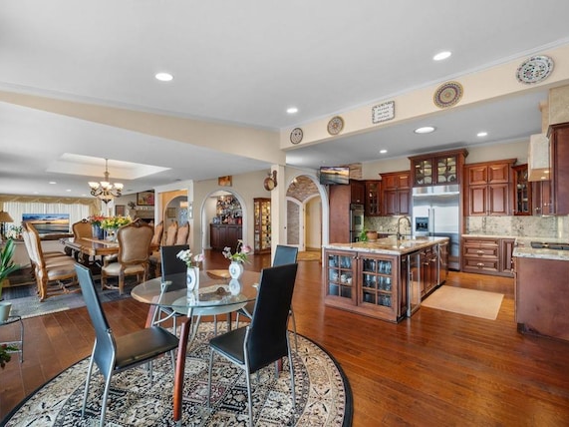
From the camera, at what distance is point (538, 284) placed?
9.54 feet

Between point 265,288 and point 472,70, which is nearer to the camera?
point 265,288

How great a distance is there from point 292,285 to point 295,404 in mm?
789

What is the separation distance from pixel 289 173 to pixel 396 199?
2761 millimetres

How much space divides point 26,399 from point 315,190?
8.94 m

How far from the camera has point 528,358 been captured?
8.10ft

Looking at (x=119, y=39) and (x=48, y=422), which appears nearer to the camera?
(x=48, y=422)

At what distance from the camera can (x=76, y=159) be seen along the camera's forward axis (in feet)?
22.2

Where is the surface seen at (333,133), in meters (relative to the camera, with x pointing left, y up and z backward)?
(-0.73, 1.19, -4.20)

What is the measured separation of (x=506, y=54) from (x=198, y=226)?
7.84 meters

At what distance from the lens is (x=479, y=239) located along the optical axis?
5.70 metres

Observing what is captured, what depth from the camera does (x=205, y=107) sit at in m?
3.73

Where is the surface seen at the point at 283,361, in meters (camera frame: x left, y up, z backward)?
(0.01, -1.26, -2.41)

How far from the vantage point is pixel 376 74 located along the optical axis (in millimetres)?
2954

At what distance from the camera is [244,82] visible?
9.99 feet

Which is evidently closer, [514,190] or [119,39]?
[119,39]

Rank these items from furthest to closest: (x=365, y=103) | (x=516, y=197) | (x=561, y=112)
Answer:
(x=516, y=197)
(x=365, y=103)
(x=561, y=112)

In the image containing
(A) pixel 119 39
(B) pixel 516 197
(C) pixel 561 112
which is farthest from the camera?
(B) pixel 516 197

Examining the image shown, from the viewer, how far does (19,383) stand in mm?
2126

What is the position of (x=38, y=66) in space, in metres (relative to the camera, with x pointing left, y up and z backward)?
(2.23, 1.33, -2.57)

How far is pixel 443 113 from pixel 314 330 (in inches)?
112

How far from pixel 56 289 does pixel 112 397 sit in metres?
3.91

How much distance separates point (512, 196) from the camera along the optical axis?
5.55 m
